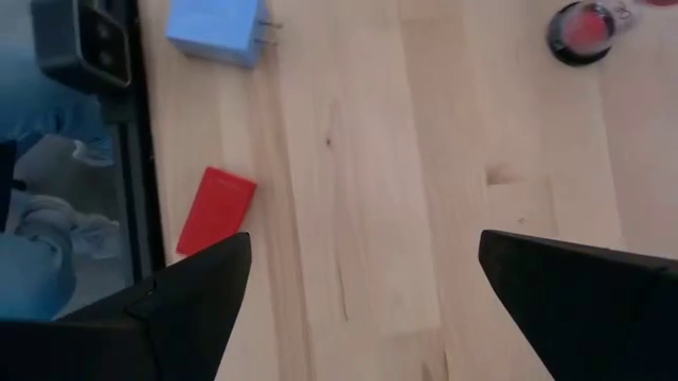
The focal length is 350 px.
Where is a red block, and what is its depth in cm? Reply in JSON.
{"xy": [225, 195], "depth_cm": 23.2}
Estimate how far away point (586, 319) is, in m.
0.068
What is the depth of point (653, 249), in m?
0.251
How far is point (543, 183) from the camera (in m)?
0.251
